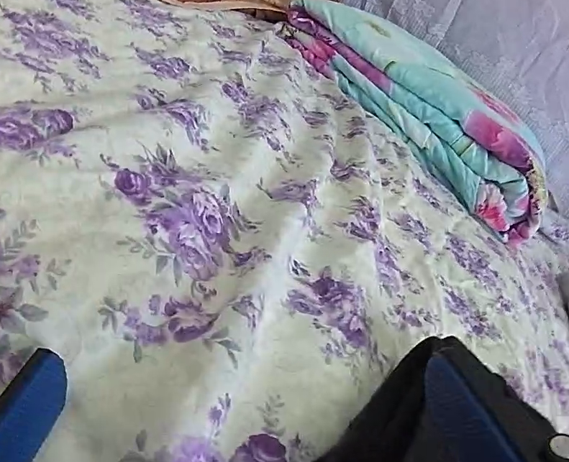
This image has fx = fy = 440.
Prompt: How far is the point at x=66, y=399 from me, looking through this camera?
Options: 17 cm | 9 cm | 5 cm
Response: 9 cm

Prompt: Tell me the distance from the viewpoint to the point at x=490, y=343.
Options: 29 cm | 16 cm | 53 cm
Response: 29 cm

Prompt: Does the point at x=11, y=192 or the point at x=23, y=424 sit farther from the camera?
Options: the point at x=11, y=192 | the point at x=23, y=424
Response: the point at x=11, y=192

Prompt: Which is the more distant of the point at x=43, y=222 and the point at x=531, y=429?
Options: the point at x=43, y=222 | the point at x=531, y=429
Response: the point at x=43, y=222

